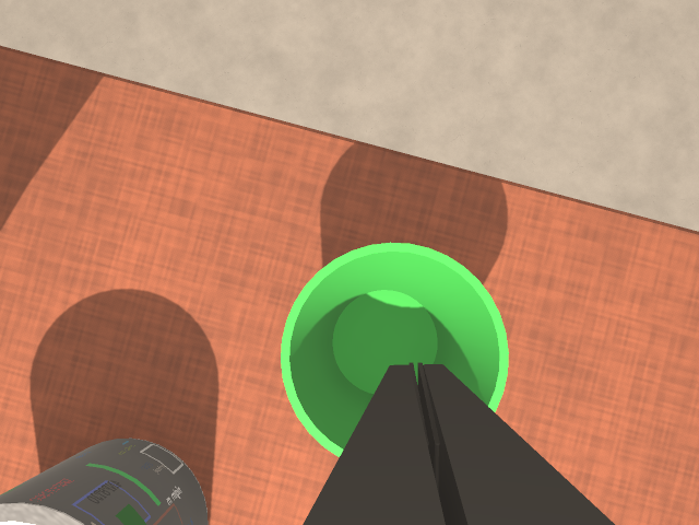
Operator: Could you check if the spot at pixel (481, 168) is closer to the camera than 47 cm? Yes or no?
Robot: no
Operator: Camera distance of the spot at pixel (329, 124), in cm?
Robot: around 117.0 cm
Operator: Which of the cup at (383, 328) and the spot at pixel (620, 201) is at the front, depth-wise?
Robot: the cup at (383, 328)
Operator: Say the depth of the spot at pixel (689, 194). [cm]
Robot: around 115.5 cm
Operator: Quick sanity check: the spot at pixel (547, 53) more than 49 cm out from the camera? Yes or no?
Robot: yes
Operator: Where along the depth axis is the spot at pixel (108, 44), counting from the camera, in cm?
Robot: around 118.2 cm
